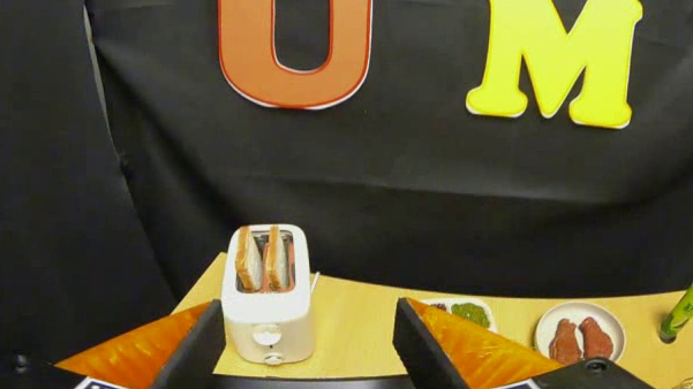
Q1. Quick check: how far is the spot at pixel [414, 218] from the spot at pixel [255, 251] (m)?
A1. 0.307 m

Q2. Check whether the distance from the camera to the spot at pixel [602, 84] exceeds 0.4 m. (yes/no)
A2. yes

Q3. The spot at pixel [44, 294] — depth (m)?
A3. 0.563 m

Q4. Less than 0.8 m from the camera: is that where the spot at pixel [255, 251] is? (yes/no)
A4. yes

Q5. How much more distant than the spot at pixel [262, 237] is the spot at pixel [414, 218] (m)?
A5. 0.137 m

